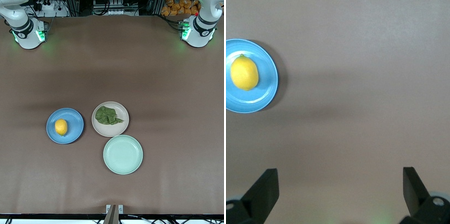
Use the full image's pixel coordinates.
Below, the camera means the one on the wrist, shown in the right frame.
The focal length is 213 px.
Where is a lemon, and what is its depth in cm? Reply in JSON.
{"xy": [244, 73], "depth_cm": 51.5}
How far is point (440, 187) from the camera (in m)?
0.641
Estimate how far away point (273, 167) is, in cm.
63.2
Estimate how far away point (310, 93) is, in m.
0.584
